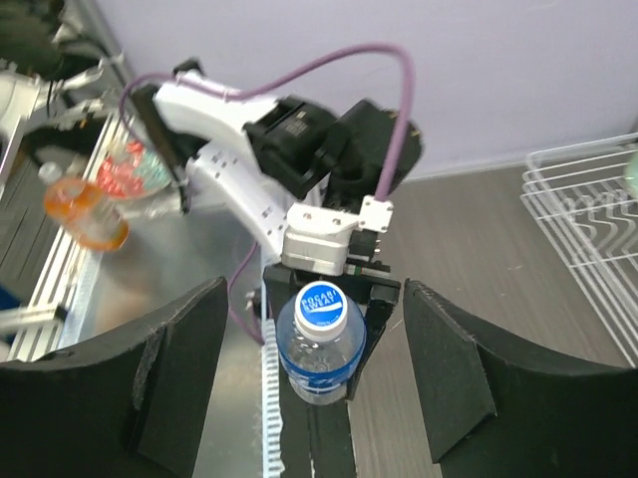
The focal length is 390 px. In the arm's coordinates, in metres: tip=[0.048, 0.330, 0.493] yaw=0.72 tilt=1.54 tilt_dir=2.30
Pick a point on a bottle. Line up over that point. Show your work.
Bottle: at (320, 323)
Spot straight below the gripper: (355, 469)
Offset right in the image ≈ -0.005 m
Offset up in the image ≈ 0.016 m
Image right, in the arm's axes = (cos(yaw), sin(yaw)) = (cos(0.72), sin(0.72)) = (0.752, 0.659)
Image up, in the arm's axes = (-sin(yaw), cos(yaw)) = (-0.659, 0.752)
Move = offset right × image right + offset up × image up = -0.005 × (0.752, 0.659) + 0.016 × (-0.659, 0.752) = (-0.014, 0.009) m
Target = tip + move = (0.048, 0.330) + (-0.014, 0.009) = (0.034, 0.339) m
Distance to move = √((-0.014)² + 0.009²) = 0.017 m
Lined up before moving (within 0.02 m)? 0.017 < 0.02, so yes
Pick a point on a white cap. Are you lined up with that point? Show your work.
White cap: at (322, 303)
Spot straight below the gripper: (355, 469)
Offset right in the image ≈ -0.002 m
Offset up in the image ≈ 0.026 m
Image right, in the arm's axes = (cos(yaw), sin(yaw)) = (cos(0.72), sin(0.72)) = (0.752, 0.659)
Image up, in the arm's axes = (-sin(yaw), cos(yaw)) = (-0.659, 0.752)
Move = offset right × image right + offset up × image up = -0.002 × (0.752, 0.659) + 0.026 × (-0.659, 0.752) = (-0.019, 0.018) m
Target = tip + move = (0.048, 0.330) + (-0.019, 0.018) = (0.029, 0.348) m
Distance to move = √((-0.019)² + 0.018²) = 0.026 m
Lined up (within 0.02 m)? 0.026 ≥ 0.02, so no
